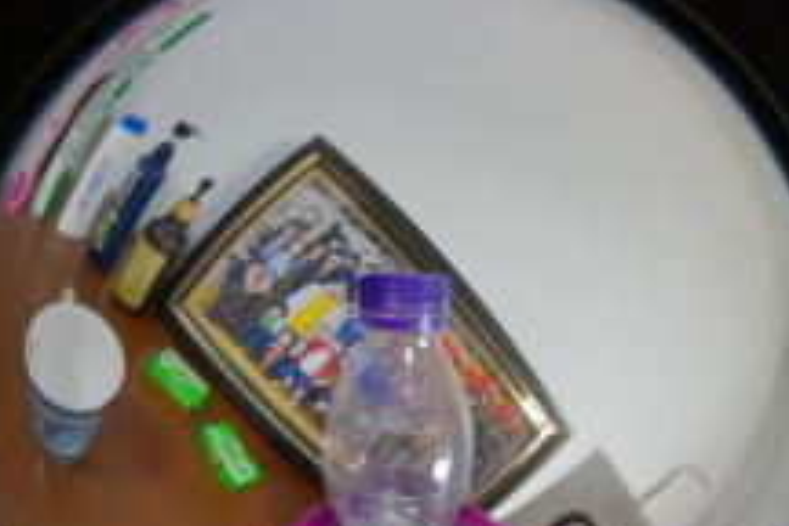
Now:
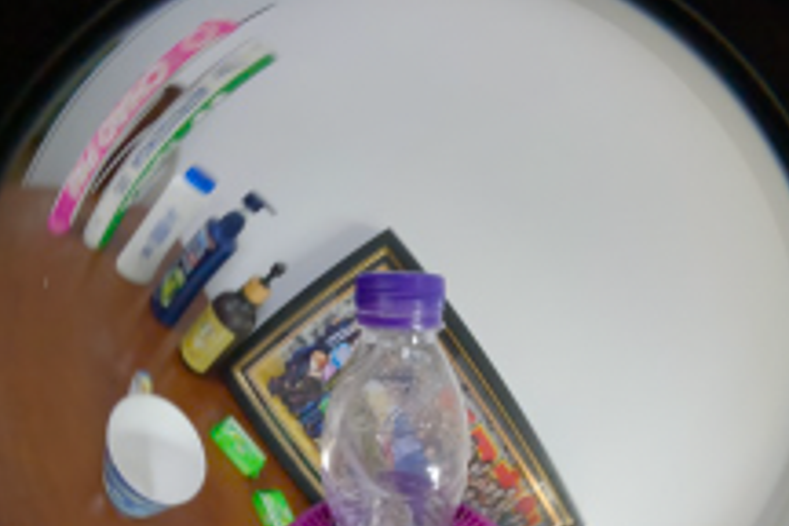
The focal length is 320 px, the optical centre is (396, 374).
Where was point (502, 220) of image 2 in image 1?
[439, 122]
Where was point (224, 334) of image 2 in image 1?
[156, 259]
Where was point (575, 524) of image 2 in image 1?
[562, 432]
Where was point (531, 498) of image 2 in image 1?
[509, 405]
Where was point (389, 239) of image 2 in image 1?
[319, 145]
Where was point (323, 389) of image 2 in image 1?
[261, 304]
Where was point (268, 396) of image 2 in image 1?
[206, 323]
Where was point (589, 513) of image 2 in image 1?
[576, 421]
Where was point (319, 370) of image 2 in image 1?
[256, 284]
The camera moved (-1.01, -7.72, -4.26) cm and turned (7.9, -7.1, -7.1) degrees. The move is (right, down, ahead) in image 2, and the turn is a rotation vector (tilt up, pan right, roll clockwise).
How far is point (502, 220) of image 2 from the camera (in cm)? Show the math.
Match in image 1: (439, 122)
Lens distortion: too large to triangulate
Depth ≈ 46.4 cm
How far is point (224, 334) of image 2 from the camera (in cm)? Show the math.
Match in image 1: (156, 259)
Lens distortion: too large to triangulate
Depth ≈ 37.8 cm
